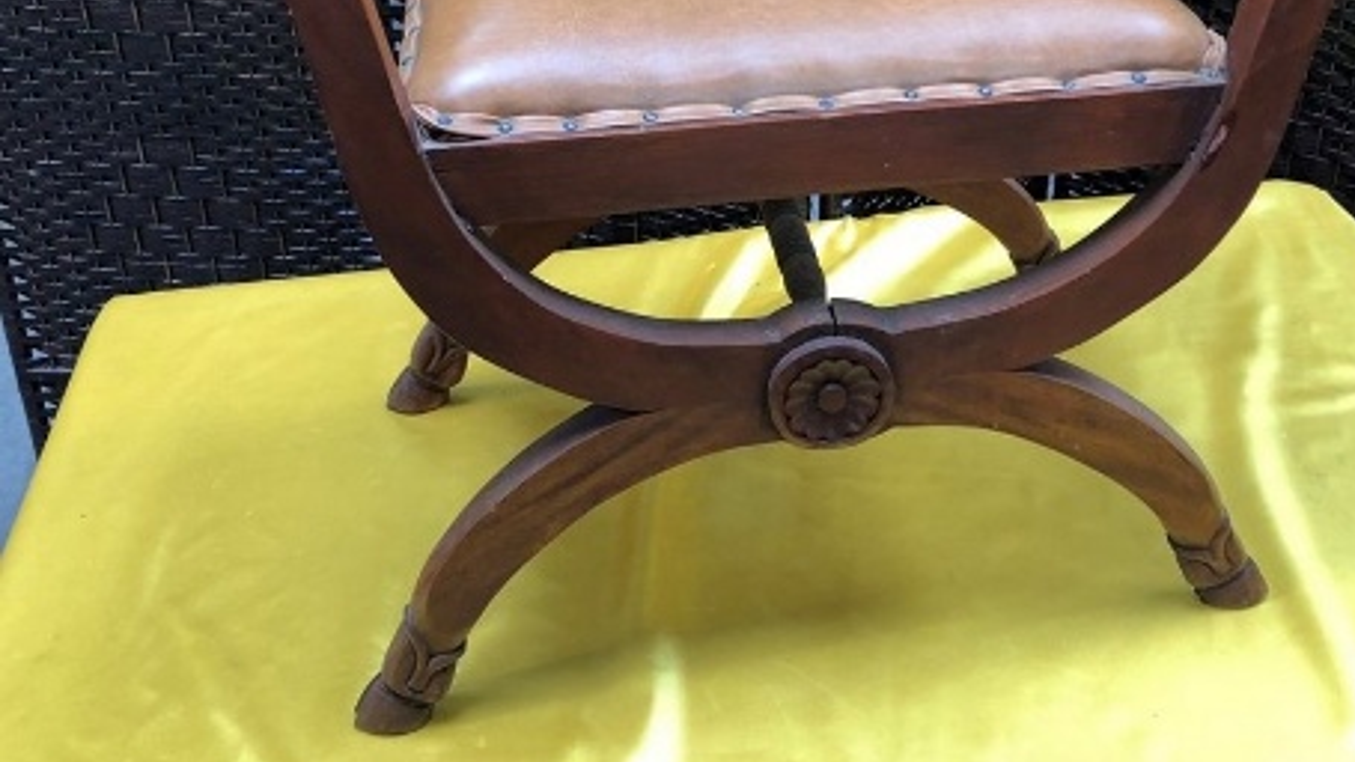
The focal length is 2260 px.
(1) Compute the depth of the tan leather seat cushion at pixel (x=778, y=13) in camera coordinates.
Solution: roughly 4.4 feet
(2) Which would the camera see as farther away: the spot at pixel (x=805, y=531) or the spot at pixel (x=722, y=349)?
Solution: the spot at pixel (x=805, y=531)
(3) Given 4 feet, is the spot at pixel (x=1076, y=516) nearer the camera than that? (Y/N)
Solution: N
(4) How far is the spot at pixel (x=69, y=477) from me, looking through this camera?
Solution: roughly 5.4 feet
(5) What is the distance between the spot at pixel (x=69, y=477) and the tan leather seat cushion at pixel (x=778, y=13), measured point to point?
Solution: roughly 2.2 feet
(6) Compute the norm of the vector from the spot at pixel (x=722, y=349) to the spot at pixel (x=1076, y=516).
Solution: roughly 1.2 feet
